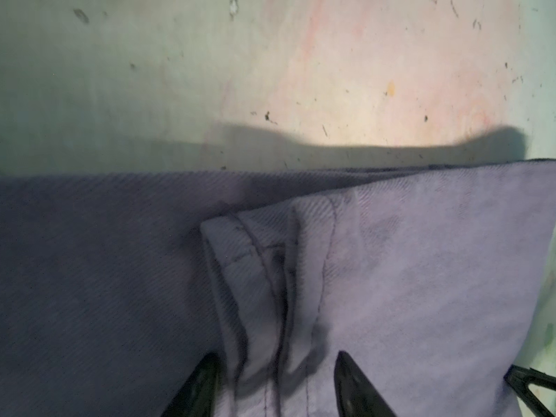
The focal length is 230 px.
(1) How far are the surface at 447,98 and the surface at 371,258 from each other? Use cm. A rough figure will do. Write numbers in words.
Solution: eleven centimetres
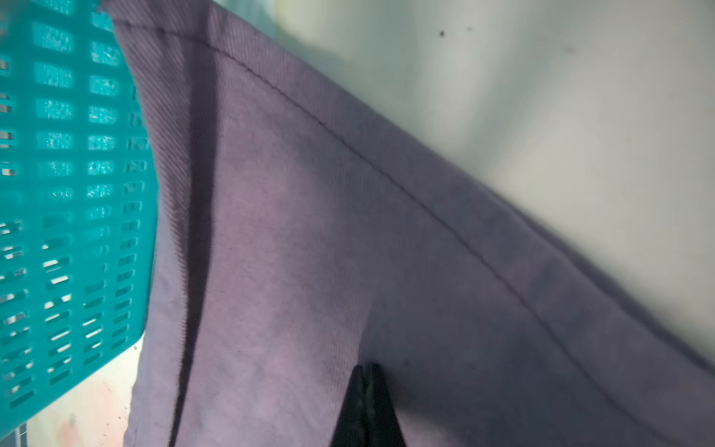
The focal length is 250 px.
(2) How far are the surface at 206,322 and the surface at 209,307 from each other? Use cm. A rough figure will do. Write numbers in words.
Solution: one centimetre
